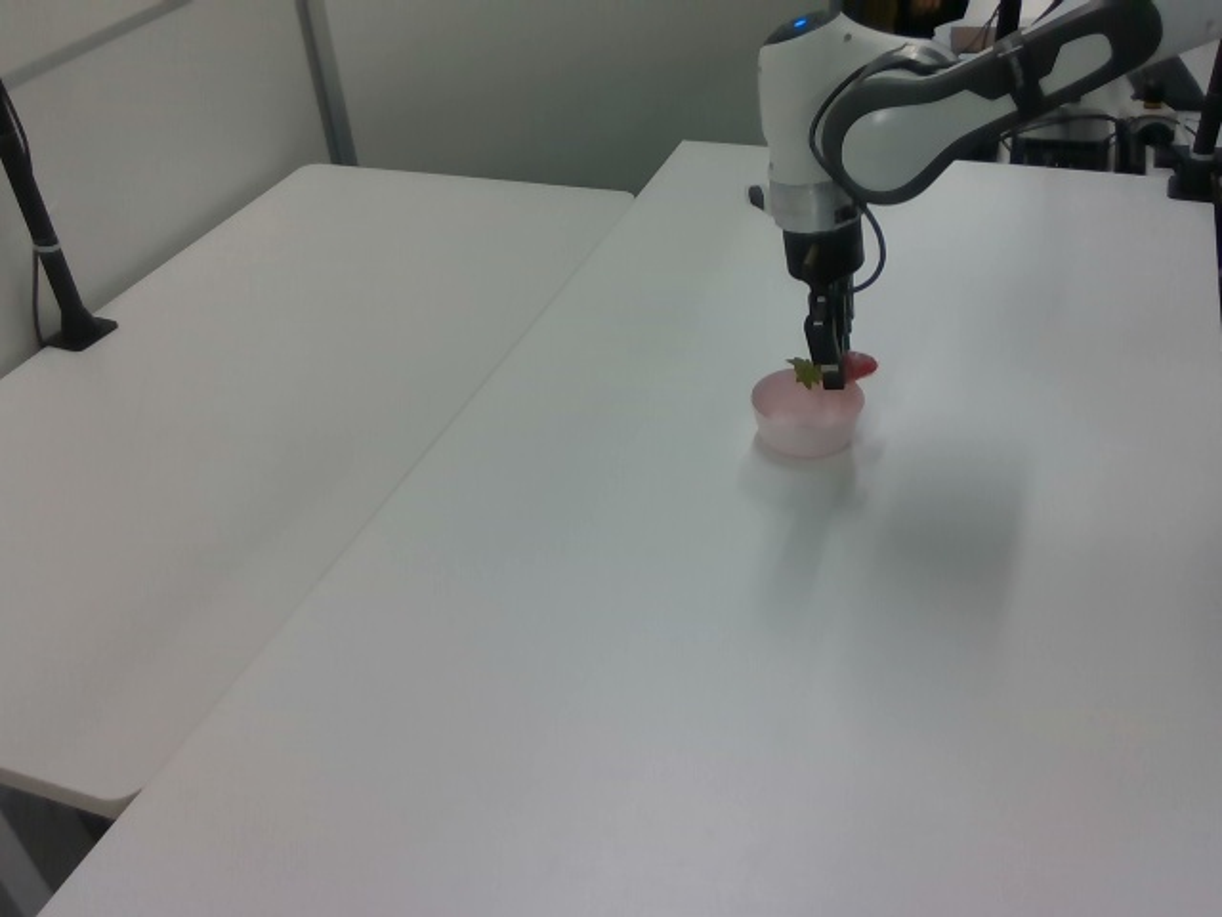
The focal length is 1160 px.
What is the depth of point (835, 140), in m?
0.94
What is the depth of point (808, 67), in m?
0.99
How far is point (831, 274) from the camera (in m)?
1.10
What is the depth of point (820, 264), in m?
1.10
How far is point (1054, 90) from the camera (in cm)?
87.5
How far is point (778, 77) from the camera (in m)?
1.01
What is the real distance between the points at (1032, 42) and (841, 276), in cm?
29.1
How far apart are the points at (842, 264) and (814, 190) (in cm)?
8.4
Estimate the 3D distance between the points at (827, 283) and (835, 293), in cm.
2.1
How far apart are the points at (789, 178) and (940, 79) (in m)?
0.18
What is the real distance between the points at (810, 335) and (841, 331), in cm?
4.7
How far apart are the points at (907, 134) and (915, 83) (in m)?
0.04
